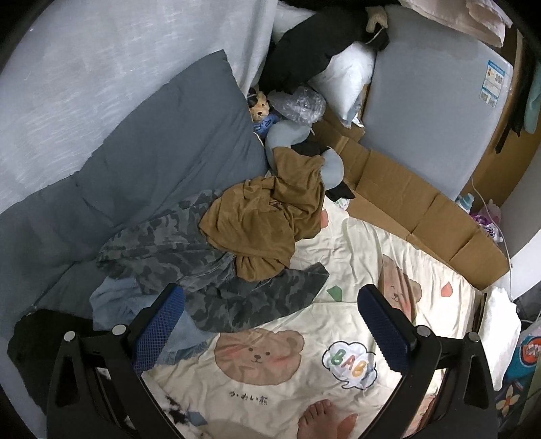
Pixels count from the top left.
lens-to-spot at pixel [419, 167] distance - 22.0 inches
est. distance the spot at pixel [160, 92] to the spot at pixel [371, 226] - 29.9 inches
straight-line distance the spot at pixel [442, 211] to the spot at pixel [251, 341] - 28.8 inches
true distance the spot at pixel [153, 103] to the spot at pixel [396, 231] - 34.5 inches
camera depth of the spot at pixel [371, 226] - 26.5 inches
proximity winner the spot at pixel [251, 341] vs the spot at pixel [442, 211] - the spot at pixel [251, 341]
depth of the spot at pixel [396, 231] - 27.1 inches
